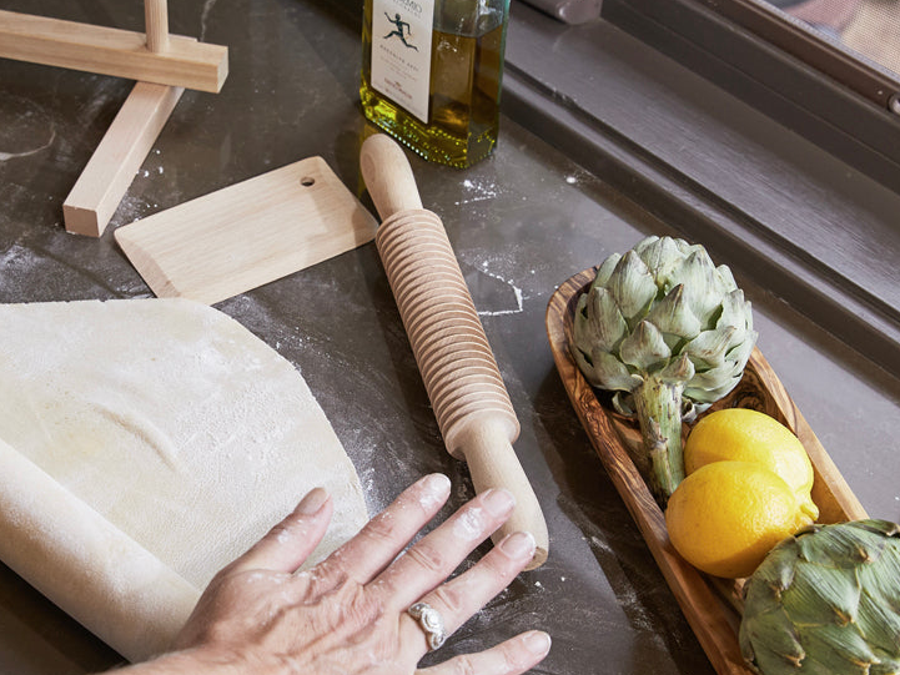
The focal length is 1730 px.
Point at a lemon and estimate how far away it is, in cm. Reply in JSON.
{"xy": [730, 517], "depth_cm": 82.8}
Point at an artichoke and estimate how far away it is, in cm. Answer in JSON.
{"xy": [662, 342], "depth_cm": 88.0}
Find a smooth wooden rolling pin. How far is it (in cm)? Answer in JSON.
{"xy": [60, 540], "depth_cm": 86.6}
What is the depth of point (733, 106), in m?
1.119
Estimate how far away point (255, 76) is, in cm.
120.3
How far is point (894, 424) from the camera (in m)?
0.960
